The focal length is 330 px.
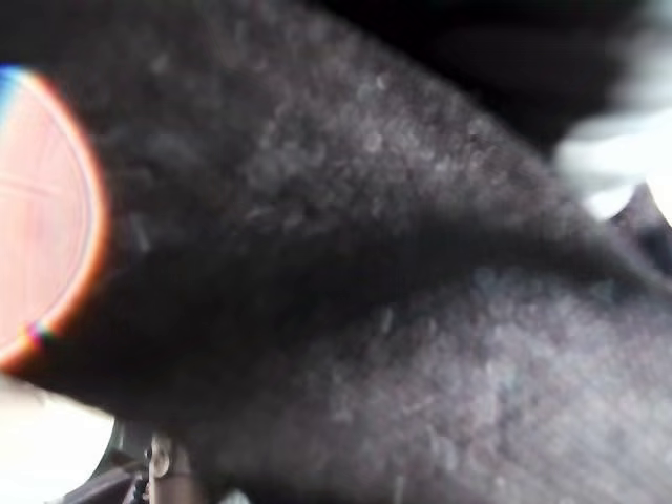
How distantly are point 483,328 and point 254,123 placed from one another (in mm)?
79

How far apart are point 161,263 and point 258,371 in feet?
0.120

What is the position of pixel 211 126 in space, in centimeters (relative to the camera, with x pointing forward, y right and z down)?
(8.8, -3.5, -3.8)

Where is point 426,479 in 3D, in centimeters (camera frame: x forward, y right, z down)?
(6.5, 1.7, 4.1)

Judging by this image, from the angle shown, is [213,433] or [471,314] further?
[471,314]

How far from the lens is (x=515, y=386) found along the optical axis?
6.1 centimetres

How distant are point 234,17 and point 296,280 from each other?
0.071 m

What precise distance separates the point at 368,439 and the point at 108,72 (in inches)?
4.29

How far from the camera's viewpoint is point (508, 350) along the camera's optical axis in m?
0.067

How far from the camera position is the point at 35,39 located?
0.079 metres

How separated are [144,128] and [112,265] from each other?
0.118 ft

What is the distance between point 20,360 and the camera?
0.222 ft

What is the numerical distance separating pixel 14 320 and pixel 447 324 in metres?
0.098

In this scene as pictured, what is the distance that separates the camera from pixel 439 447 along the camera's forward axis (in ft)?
0.218

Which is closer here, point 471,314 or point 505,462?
point 505,462

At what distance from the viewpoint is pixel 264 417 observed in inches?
2.36

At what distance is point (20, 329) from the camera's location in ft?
0.237

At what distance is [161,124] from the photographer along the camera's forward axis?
0.086m

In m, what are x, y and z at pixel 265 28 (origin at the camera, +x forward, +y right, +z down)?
(0.088, -0.021, -0.064)

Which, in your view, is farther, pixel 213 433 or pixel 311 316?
pixel 311 316

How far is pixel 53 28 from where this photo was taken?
0.079 meters
